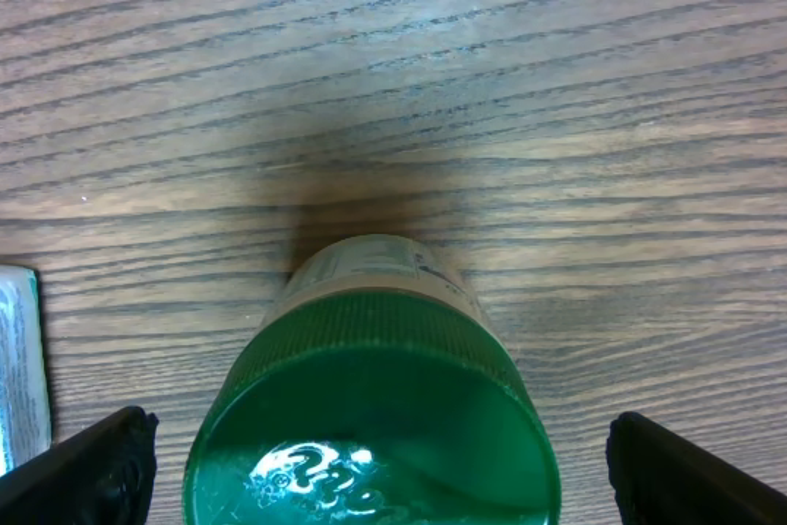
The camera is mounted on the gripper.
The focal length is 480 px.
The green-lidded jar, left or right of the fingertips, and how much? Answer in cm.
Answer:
Maybe 0.3 cm to the left.
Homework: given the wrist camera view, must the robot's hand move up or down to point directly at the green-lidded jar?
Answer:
Shift up, then it points at the green-lidded jar.
